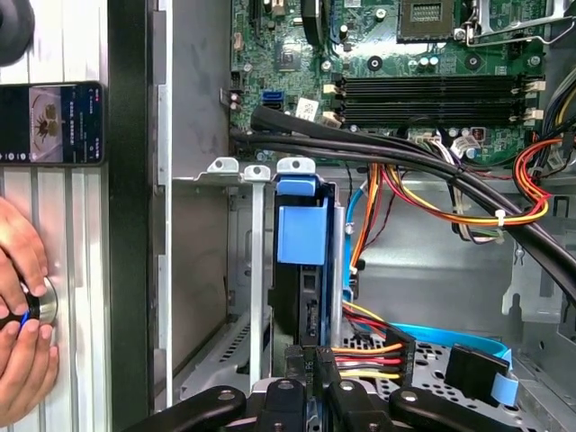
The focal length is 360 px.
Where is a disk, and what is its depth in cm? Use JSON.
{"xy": [301, 298], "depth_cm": 16.9}
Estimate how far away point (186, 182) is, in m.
0.176
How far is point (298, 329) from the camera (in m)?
0.170
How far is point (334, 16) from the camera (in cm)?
28.9
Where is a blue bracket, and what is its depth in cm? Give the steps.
Pixel: (301, 232)
Edges: (301, 264), (303, 206)
Apparent size = √((303 - 301)² + (264 - 206)²) = 58 px
Physical size ≈ 2.6 cm
Distance from the camera = focal length × physical size / apparent size = 360 × 2.6 / 58 = 16.1 cm
